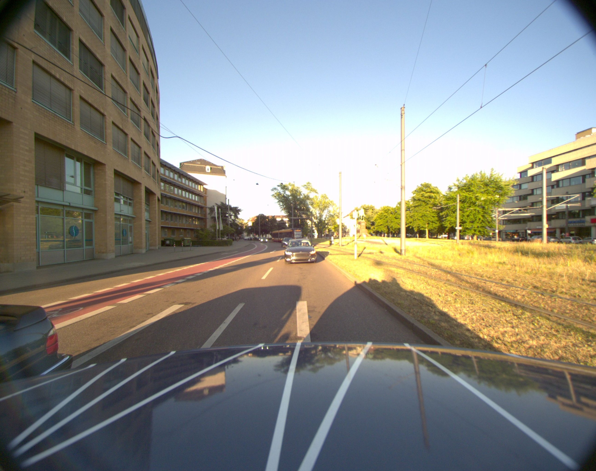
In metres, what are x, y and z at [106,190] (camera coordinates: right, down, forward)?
(-13.79, -3.41, 15.01)

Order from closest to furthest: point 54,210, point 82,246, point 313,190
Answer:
point 54,210 → point 82,246 → point 313,190

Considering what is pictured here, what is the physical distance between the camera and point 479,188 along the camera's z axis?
46.7 meters

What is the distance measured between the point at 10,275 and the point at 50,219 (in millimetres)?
3742

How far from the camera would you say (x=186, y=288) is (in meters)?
7.19

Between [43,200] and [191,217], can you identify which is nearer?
[43,200]

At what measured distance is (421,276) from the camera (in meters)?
8.59

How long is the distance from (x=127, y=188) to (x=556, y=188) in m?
87.0

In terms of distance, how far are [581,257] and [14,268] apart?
90.9 ft

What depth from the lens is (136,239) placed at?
20090 millimetres

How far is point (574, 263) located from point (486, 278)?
8131 mm

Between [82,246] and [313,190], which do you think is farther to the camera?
[313,190]

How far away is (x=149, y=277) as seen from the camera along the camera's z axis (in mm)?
9552

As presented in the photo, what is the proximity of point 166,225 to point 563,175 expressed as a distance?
303ft

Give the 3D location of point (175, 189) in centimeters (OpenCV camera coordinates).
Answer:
(-2833, -1110, 4797)

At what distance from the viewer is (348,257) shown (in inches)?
626

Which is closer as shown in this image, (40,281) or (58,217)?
(40,281)

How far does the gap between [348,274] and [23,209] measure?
15.2 m

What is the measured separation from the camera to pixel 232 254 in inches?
905

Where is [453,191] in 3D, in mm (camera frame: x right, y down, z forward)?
(36546, -10948, 49443)

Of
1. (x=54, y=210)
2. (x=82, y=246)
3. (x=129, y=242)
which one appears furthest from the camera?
(x=129, y=242)

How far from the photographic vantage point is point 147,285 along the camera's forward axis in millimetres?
8015

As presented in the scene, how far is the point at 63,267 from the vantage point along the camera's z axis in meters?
11.6
